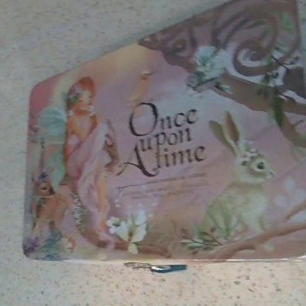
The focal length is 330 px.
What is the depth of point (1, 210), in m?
0.484
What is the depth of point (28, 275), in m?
0.432
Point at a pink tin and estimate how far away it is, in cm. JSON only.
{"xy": [168, 148], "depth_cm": 24.0}
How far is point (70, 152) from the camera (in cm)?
29.6
